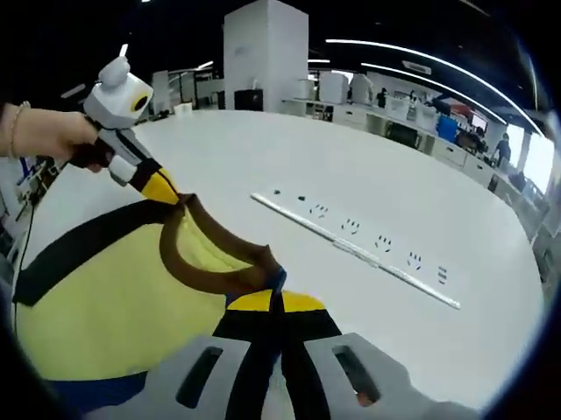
farther item, the table at pixel [412, 192] vs the long white power strip at pixel [359, 249]: table
the surface at [163, 153] depth estimate (millimeters): 403
viewer distance to the surface at [237, 103] (millimeters): 2255
the collar at pixel [206, 258] depth from viewpoint (millimeters): 155
nearer of the surface at [369, 210] and the surface at [229, 339]: surface at [229, 339]
the surface at [386, 91] camera distance (millimeters): 4519
